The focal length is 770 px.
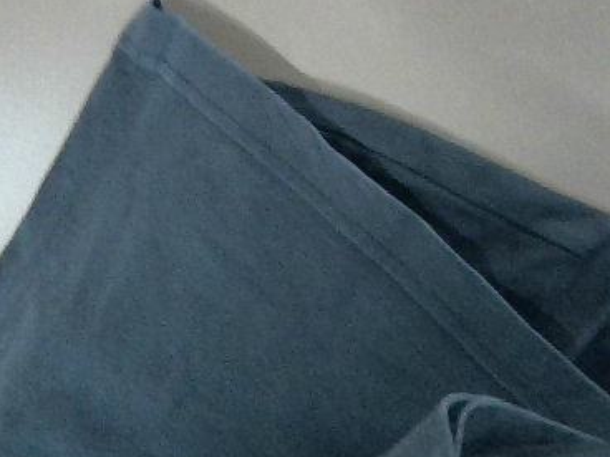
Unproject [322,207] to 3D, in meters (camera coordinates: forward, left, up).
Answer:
(0.256, -0.006, 0.007)

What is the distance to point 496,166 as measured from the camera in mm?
240

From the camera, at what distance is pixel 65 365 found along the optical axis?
29.2cm

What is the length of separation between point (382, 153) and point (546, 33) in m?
0.063

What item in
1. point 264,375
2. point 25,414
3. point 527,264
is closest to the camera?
point 527,264

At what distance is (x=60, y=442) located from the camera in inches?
11.42

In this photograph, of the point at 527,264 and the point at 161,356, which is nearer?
the point at 527,264

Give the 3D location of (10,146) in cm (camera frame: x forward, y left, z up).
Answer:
(33.0, 12.5, 3.5)

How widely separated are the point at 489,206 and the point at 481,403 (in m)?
0.087

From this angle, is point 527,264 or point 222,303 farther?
point 222,303

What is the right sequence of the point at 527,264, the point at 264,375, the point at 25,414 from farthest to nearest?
the point at 25,414, the point at 264,375, the point at 527,264

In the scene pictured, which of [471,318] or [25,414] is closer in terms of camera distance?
[471,318]

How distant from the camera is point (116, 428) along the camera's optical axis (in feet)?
0.928

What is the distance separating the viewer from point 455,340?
236 millimetres

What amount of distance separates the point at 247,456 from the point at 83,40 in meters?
0.178

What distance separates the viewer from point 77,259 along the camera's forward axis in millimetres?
297

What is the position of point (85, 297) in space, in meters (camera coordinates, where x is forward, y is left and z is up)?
(0.292, 0.084, -0.026)

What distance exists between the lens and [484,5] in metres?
0.252

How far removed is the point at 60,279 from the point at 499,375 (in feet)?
0.566

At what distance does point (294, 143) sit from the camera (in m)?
0.261

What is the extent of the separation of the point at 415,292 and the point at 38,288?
15.6 centimetres

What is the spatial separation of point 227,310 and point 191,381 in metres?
0.030

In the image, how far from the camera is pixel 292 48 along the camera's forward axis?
10.95 inches
